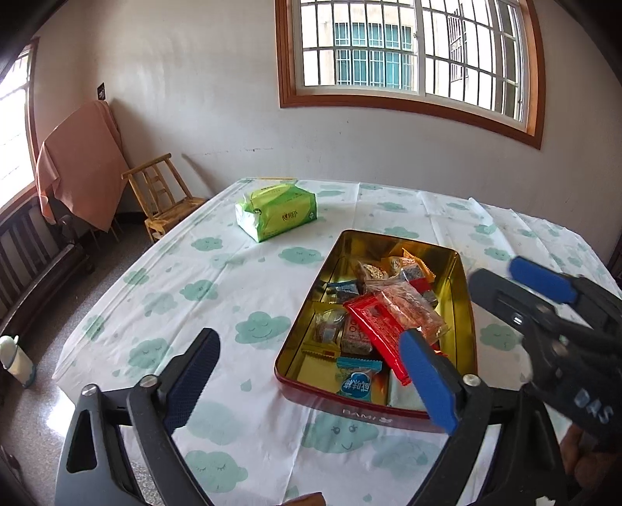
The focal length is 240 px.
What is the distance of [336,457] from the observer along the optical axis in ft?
0.505

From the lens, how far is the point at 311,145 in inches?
47.75

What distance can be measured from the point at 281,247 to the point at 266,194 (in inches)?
4.13

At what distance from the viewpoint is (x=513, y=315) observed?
0.081m

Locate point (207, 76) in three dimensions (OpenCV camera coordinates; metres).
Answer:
(-0.639, -1.166, 1.043)

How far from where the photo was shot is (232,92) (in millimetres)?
1097

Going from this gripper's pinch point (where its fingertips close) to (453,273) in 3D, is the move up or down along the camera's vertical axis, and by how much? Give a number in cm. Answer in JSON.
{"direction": "up", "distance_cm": 2.2}

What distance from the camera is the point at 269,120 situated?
3.849ft

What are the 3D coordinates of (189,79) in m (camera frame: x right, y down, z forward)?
(-0.784, -1.200, 1.065)

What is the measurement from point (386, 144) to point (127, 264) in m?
1.897

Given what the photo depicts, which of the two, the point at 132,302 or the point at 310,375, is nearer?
the point at 310,375

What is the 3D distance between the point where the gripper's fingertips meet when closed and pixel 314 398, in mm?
88

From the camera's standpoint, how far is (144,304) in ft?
0.979

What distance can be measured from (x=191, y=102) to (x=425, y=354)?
175.0cm

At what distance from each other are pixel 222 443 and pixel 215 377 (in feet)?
0.241

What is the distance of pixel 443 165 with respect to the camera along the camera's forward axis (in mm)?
1068

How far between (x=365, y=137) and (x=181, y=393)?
1304 mm

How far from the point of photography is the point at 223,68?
3.289 ft

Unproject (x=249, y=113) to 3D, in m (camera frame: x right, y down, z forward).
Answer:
(-0.353, -0.876, 1.167)

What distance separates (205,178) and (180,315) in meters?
1.496

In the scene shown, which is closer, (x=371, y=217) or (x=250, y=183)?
(x=371, y=217)

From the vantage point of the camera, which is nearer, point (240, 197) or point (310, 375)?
point (310, 375)

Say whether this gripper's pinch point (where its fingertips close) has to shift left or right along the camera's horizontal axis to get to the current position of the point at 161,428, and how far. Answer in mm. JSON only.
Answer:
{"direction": "left", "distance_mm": 43}

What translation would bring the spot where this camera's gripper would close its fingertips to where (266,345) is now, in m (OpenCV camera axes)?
(-0.048, 0.055, 0.122)

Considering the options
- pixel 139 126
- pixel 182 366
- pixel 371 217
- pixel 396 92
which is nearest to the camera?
pixel 182 366

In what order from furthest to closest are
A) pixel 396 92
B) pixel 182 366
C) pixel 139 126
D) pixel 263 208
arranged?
1. pixel 139 126
2. pixel 396 92
3. pixel 263 208
4. pixel 182 366

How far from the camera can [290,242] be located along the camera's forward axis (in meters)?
0.411
